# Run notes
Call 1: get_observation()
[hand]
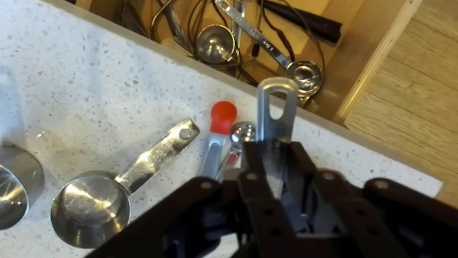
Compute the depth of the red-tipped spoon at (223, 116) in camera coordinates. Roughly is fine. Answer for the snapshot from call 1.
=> That's 0.23 m.
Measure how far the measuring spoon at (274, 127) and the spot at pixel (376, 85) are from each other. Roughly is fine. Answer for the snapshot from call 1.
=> It's about 1.10 m.
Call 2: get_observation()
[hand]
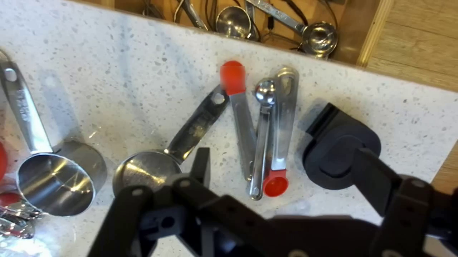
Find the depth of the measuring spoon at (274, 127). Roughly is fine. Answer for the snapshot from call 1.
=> I'd say 0.17 m.
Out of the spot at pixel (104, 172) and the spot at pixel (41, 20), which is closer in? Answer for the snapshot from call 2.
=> That would be the spot at pixel (41, 20).
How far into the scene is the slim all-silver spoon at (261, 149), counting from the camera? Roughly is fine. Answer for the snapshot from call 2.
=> Estimated at 0.23 m.
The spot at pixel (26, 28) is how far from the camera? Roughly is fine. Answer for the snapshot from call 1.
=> Approximately 0.21 m.
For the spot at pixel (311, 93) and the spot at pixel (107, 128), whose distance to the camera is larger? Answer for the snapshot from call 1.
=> The spot at pixel (311, 93) is deeper.
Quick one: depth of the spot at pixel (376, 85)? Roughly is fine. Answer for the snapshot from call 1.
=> 1.14 m or so.
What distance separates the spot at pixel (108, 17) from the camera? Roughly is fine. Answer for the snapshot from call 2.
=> Estimated at 0.20 m.
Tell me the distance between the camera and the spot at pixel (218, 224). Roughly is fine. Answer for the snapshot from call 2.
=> Estimated at 0.09 m.
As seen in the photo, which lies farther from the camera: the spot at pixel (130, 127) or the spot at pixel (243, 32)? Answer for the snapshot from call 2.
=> The spot at pixel (243, 32) is further away.
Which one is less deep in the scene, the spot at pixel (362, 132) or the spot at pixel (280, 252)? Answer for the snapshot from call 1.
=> It's the spot at pixel (280, 252).
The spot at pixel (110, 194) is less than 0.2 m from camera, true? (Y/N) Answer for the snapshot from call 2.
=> N.
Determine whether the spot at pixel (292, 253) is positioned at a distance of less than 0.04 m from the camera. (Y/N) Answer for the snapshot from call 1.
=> N.
